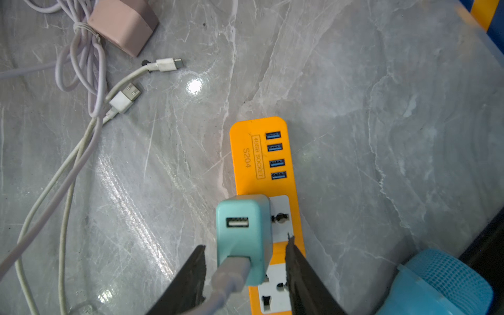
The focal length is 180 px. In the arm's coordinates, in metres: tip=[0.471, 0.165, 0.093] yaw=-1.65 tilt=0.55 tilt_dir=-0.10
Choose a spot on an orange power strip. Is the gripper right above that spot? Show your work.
Orange power strip: at (245, 163)
Going straight down, the gripper lands at: (247, 254)
Gap right in the picture ≈ -0.002 m
Gap up in the picture ≈ 0.047 m
Picture right, in the arm's axes = (cos(yaw), sin(yaw)) = (cos(-1.65), sin(-1.65)) = (-0.079, -0.997)
Picture up, in the arm's axes = (-sin(yaw), cos(yaw)) = (0.997, -0.079)
Move = gap right × picture right + gap up × picture up = -0.002 × (-0.079, -0.997) + 0.047 × (0.997, -0.079) = (0.047, -0.002) m
New position = tip + move = (0.471, 0.165) + (0.047, -0.002) = (0.518, 0.163) m
Length of the move = √(0.047² + (-0.002)²) = 0.047 m
Lined up (within 0.02 m)? 0.047 ≥ 0.02, so no
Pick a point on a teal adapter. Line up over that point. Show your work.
Teal adapter: at (243, 226)
Going straight down, the gripper lands at: (247, 254)
Gap right in the picture ≈ -0.002 m
Gap up in the picture ≈ 0.014 m
Picture right, in the arm's axes = (cos(yaw), sin(yaw)) = (cos(-1.65), sin(-1.65)) = (-0.079, -0.997)
Picture up, in the arm's axes = (-sin(yaw), cos(yaw)) = (0.997, -0.079)
Move = gap right × picture right + gap up × picture up = -0.002 × (-0.079, -0.997) + 0.014 × (0.997, -0.079) = (0.014, 0.001) m
New position = tip + move = (0.471, 0.165) + (0.014, 0.001) = (0.485, 0.166) m
Length of the move = √(0.014² + 0.001²) = 0.014 m
Lined up before the move (within 0.02 m)? 0.014 < 0.02, so yes
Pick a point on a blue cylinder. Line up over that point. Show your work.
Blue cylinder: at (441, 283)
Going straight down, the gripper lands at: (247, 254)
Gap right in the picture ≈ 0.144 m
Gap up in the picture ≈ -0.036 m
Picture right, in the arm's axes = (cos(yaw), sin(yaw)) = (cos(-1.65), sin(-1.65)) = (-0.079, -0.997)
Picture up, in the arm's axes = (-sin(yaw), cos(yaw)) = (0.997, -0.079)
Move = gap right × picture right + gap up × picture up = 0.144 × (-0.079, -0.997) + (-0.036) × (0.997, -0.079) = (-0.047, -0.141) m
New position = tip + move = (0.471, 0.165) + (-0.047, -0.141) = (0.424, 0.024) m
Length of the move = √((-0.047)² + (-0.141)²) = 0.149 m
Lined up before the move (within 0.02 m)? 0.149 ≥ 0.02, so no
